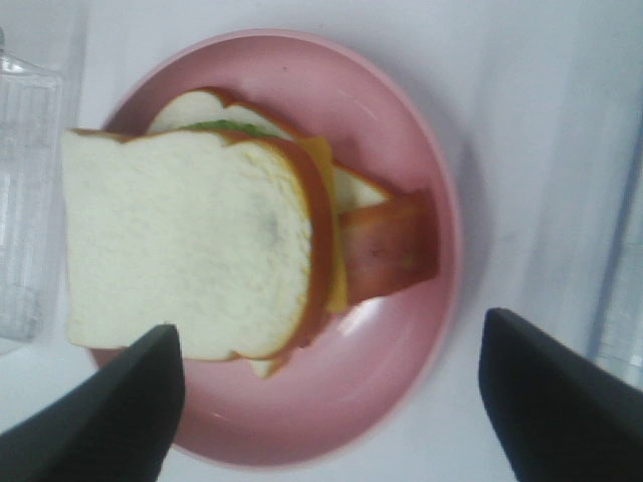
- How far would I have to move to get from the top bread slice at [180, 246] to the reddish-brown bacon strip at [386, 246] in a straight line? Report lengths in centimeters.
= 8.9
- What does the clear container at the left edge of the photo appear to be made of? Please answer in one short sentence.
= It appears to be made of transparent plastic.
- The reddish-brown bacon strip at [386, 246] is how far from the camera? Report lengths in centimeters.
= 22.0
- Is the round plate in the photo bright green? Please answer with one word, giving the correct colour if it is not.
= Pink
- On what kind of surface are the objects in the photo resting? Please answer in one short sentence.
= They are resting on a plain, pale surface.
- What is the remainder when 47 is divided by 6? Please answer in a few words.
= The remainder is 5
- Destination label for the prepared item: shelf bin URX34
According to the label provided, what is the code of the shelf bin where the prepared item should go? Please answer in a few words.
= Shelf bin URX34
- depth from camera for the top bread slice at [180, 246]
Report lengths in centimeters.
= 21.7
